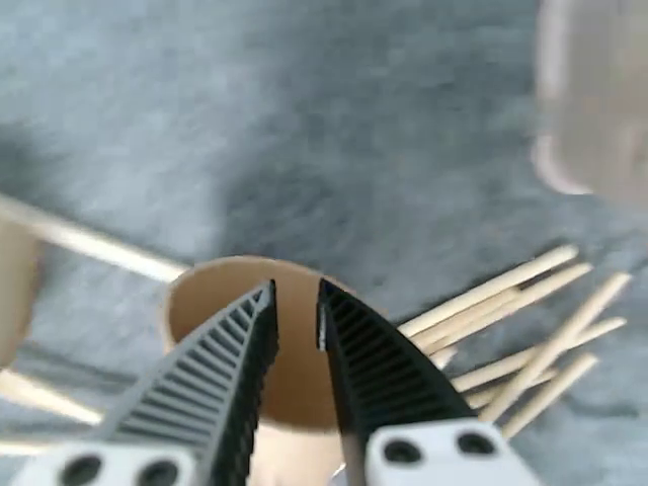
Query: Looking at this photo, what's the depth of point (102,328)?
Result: ~18.0cm
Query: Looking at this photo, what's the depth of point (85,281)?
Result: ~17.2cm
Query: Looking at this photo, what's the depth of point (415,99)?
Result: ~14.4cm
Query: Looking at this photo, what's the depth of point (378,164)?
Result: ~15.3cm
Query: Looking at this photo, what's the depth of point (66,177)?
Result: ~15.7cm
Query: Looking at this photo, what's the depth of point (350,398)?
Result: ~9.0cm
